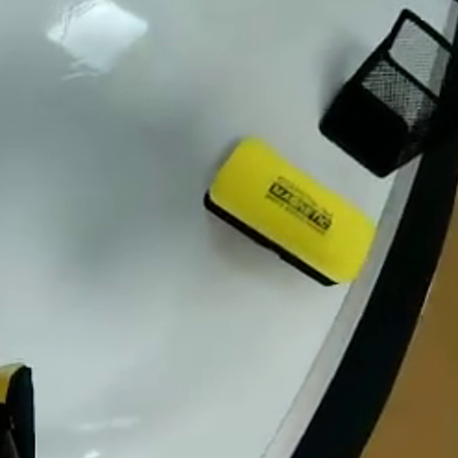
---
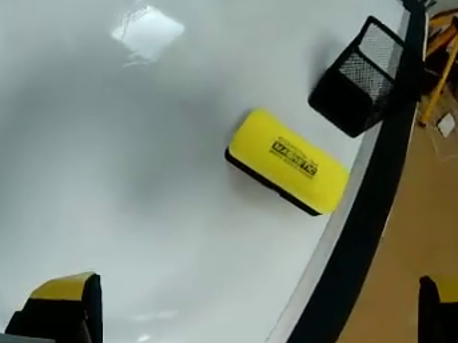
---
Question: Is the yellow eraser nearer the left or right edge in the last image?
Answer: right

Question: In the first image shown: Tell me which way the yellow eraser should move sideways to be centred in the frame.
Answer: left

